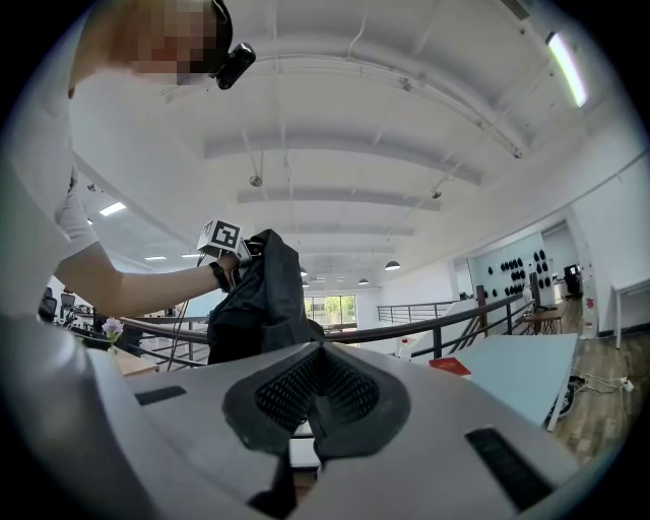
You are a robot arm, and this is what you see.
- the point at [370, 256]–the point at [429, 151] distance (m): 4.896
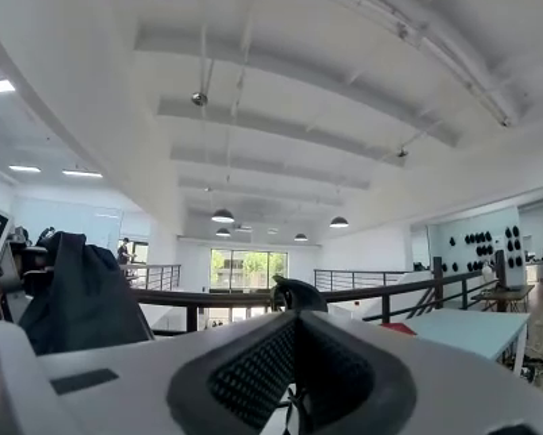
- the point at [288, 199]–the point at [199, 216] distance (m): 3.358
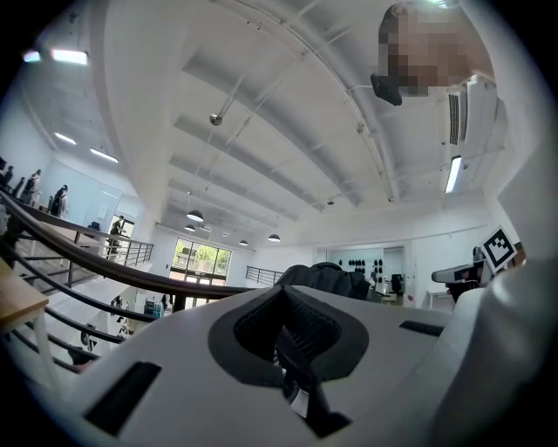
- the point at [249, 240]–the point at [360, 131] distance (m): 7.129
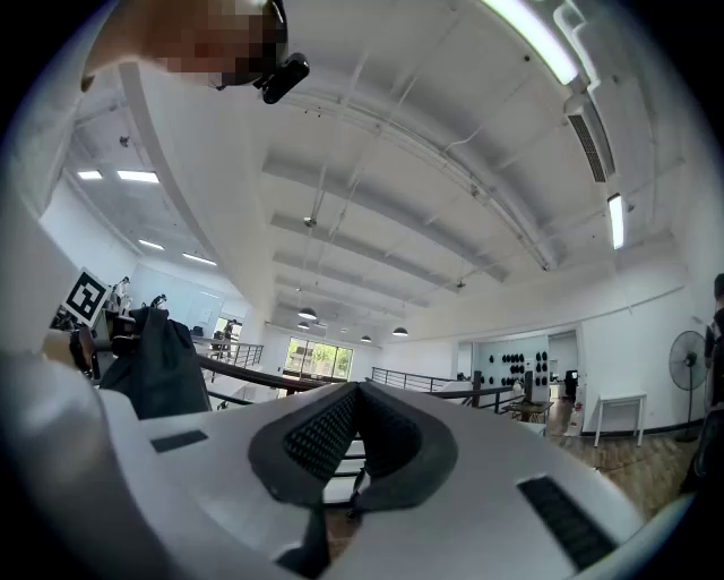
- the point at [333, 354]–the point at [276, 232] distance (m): 5.119
